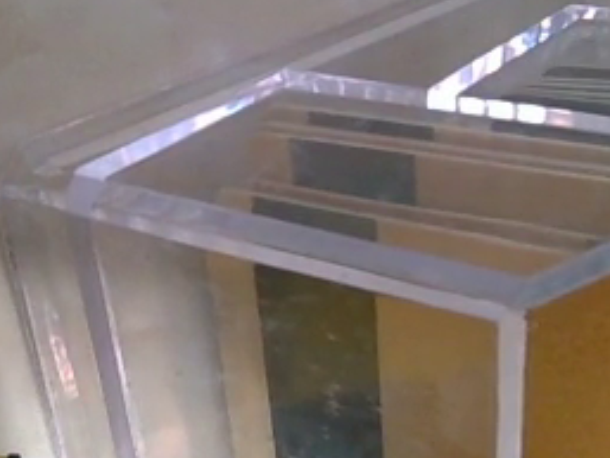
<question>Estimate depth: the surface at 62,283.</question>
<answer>The surface at 62,283 sits about 9.4 centimetres away.</answer>
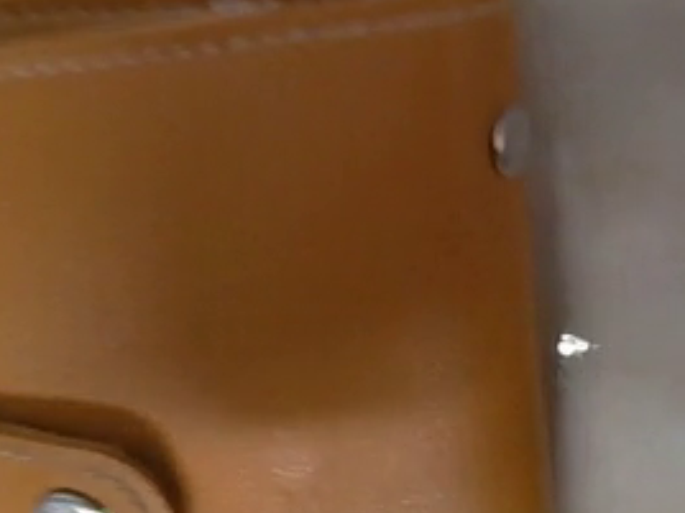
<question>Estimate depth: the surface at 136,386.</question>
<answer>The surface at 136,386 sits about 11.1 centimetres away.</answer>
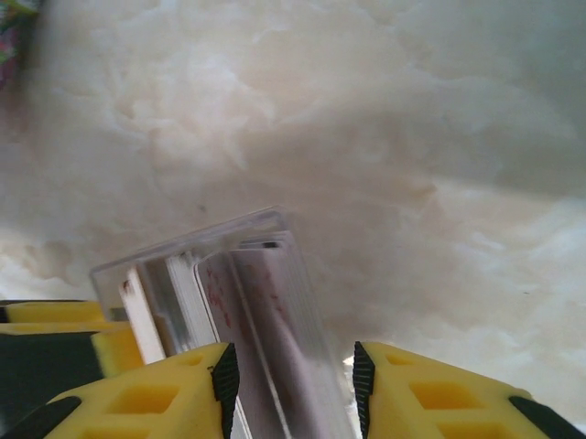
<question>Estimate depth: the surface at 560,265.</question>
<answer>The surface at 560,265 sits about 13.9 centimetres away.</answer>
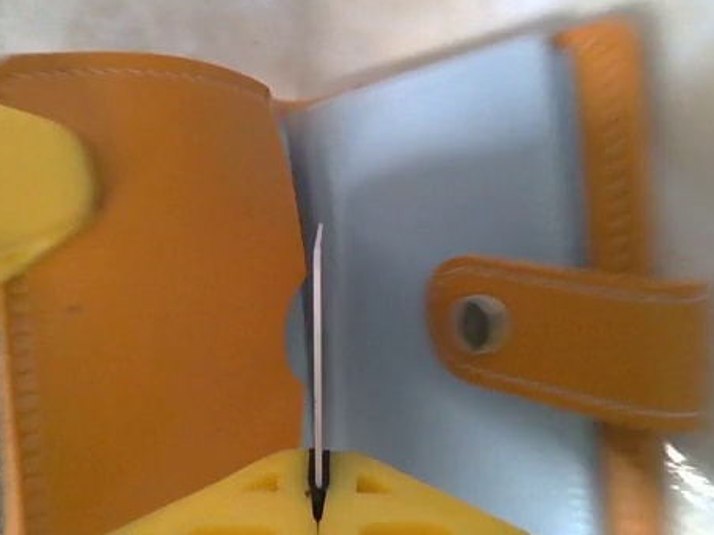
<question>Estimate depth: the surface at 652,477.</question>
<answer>The surface at 652,477 sits about 10.6 centimetres away.</answer>
